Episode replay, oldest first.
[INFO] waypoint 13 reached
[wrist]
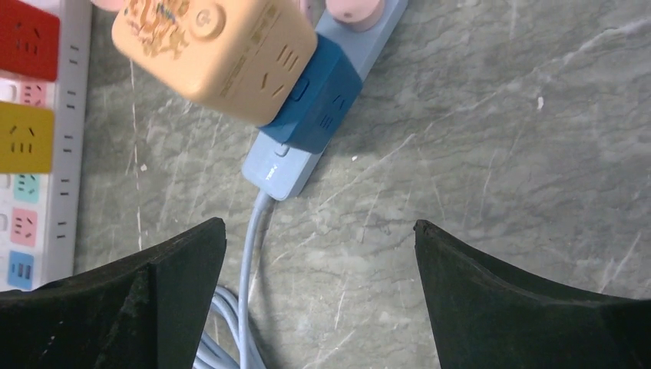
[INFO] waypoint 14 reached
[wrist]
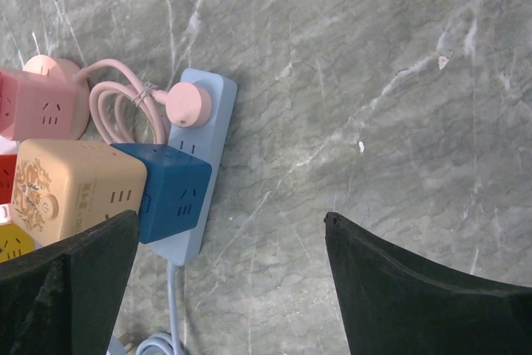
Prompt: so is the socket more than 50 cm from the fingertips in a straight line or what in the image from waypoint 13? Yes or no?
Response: No.

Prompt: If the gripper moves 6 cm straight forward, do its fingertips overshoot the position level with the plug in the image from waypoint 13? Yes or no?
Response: No.

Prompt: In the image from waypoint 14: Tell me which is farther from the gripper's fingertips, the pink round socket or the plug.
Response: pink round socket

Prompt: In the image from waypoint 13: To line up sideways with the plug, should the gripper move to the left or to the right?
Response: left

